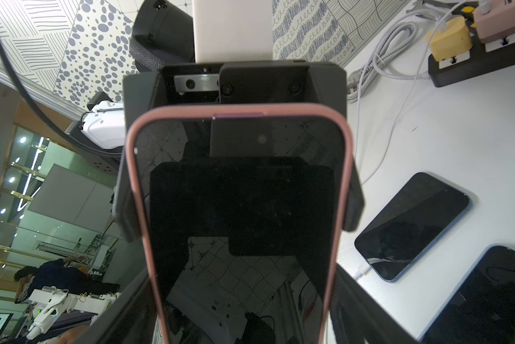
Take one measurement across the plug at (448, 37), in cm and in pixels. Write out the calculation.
True size ~ 4.6 cm
Opposite edges: (444, 27), (456, 55)
Size in the image = sqrt((456 - 444)**2 + (55 - 27)**2) = 30 px
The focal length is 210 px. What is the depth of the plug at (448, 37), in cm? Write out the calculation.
Distance from the camera = focal length * true size / size in the image = 210 * 4.6 / 30 = 32.2 cm
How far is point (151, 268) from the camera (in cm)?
8.0
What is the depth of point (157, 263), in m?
0.08
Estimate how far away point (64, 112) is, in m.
0.67
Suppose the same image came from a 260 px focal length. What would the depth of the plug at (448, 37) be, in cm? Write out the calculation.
Distance from the camera = focal length * true size / size in the image = 260 * 4.6 / 30 = 39.9 cm
